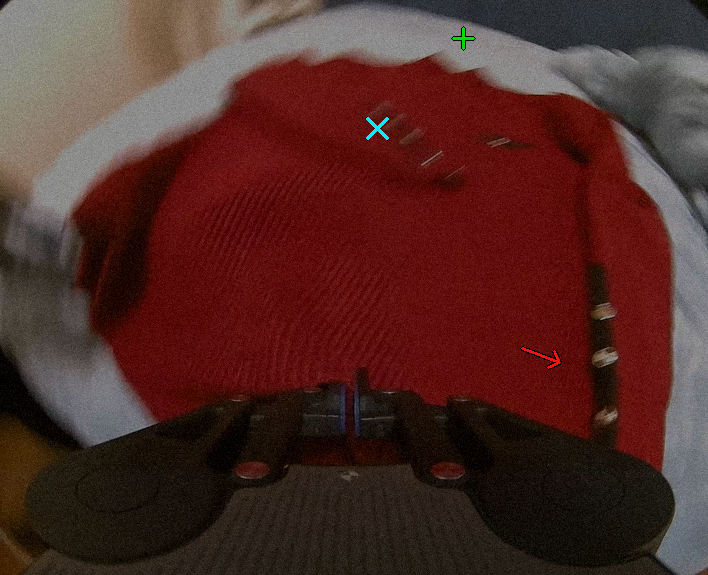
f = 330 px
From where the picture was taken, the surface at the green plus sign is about 715 mm away.
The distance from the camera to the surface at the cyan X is 305 mm.
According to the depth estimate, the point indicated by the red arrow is 180 mm from the camera.
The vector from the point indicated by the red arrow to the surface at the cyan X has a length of 270 mm.
